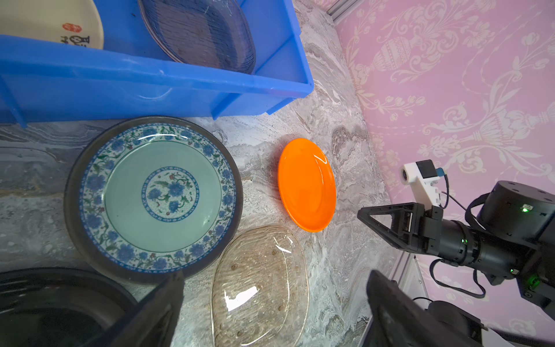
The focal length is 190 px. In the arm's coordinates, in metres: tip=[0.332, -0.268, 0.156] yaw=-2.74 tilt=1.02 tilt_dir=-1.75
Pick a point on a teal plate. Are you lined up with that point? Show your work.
Teal plate: at (153, 199)
Going straight down, the gripper lands at: (183, 260)
Error right in the picture ≈ -0.034 m
Error up in the picture ≈ 0.053 m
Picture right, in the arm's axes = (cos(yaw), sin(yaw)) = (cos(-2.74), sin(-2.74)) = (-0.920, -0.391)
Picture up, in the arm's axes = (-sin(yaw), cos(yaw)) = (0.391, -0.920)
Move = error right × picture right + error up × picture up = -0.034 × (-0.920, -0.391) + 0.053 × (0.391, -0.920) = (0.052, -0.035) m
Target = tip + move = (0.332, -0.268) + (0.052, -0.035) = (0.384, -0.303) m
Distance to move = √(0.052² + (-0.035)²) = 0.063 m
Lined up (within 0.02 m)? 0.063 ≥ 0.02, so no
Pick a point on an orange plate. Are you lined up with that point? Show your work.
Orange plate: at (305, 175)
Going straight down, the gripper lands at: (183, 260)
Error right in the picture ≈ 0.193 m
Error up in the picture ≈ 0.121 m
Picture right, in the arm's axes = (cos(yaw), sin(yaw)) = (cos(-2.74), sin(-2.74)) = (-0.920, -0.391)
Picture up, in the arm's axes = (-sin(yaw), cos(yaw)) = (0.391, -0.920)
Move = error right × picture right + error up × picture up = 0.193 × (-0.920, -0.391) + 0.121 × (0.391, -0.920) = (-0.130, -0.187) m
Target = tip + move = (0.332, -0.268) + (-0.130, -0.187) = (0.202, -0.455) m
Distance to move = √((-0.130)² + (-0.187)²) = 0.228 m
Lined up (within 0.02 m)? 0.228 ≥ 0.02, so no
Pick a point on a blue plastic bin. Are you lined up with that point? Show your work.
Blue plastic bin: at (141, 81)
Going straight down, the gripper lands at: (183, 260)
Error right in the picture ≈ -0.068 m
Error up in the picture ≈ 0.107 m
Picture right, in the arm's axes = (cos(yaw), sin(yaw)) = (cos(-2.74), sin(-2.74)) = (-0.920, -0.391)
Picture up, in the arm's axes = (-sin(yaw), cos(yaw)) = (0.391, -0.920)
Move = error right × picture right + error up × picture up = -0.068 × (-0.920, -0.391) + 0.107 × (0.391, -0.920) = (0.104, -0.072) m
Target = tip + move = (0.332, -0.268) + (0.104, -0.072) = (0.436, -0.340) m
Distance to move = √(0.104² + (-0.072)²) = 0.126 m
Lined up (within 0.02 m)? 0.126 ≥ 0.02, so no
